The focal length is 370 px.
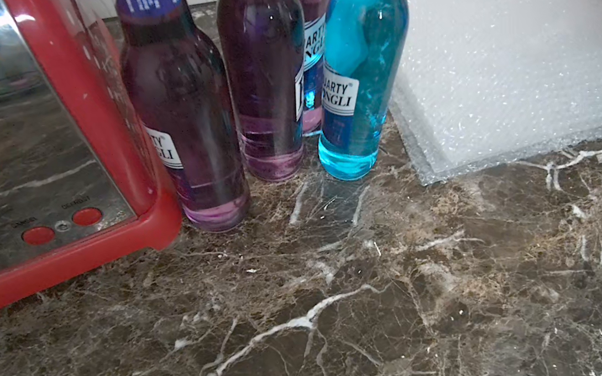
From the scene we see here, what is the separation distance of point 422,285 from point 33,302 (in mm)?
290

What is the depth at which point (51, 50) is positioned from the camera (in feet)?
0.617

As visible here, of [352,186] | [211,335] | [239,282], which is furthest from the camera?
[352,186]

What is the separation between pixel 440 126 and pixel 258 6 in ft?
0.706

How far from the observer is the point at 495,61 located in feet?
1.359

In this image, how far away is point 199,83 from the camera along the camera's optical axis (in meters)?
0.209

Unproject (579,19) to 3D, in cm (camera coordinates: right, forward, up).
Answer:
(34.3, 45.4, 19.1)

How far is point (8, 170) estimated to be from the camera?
206 millimetres

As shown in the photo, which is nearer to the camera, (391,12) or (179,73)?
(179,73)

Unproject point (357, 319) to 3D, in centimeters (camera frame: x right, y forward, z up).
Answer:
(4.4, 26.7, -9.3)

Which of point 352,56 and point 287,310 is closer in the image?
point 352,56

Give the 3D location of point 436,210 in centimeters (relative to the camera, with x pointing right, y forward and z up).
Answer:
(12.1, 31.9, -1.9)

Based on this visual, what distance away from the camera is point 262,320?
0.268m

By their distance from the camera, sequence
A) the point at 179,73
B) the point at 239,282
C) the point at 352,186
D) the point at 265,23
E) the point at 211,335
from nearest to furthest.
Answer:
the point at 179,73, the point at 265,23, the point at 211,335, the point at 239,282, the point at 352,186

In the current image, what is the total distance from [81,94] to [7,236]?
96 millimetres

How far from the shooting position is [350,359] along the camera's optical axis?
252 millimetres

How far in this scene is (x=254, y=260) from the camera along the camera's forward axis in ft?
0.971

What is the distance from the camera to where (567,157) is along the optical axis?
35.0cm

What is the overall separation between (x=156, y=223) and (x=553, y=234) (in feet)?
1.071

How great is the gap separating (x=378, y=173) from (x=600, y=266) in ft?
0.667

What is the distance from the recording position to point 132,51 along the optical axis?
0.198 m

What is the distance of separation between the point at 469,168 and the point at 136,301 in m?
0.305
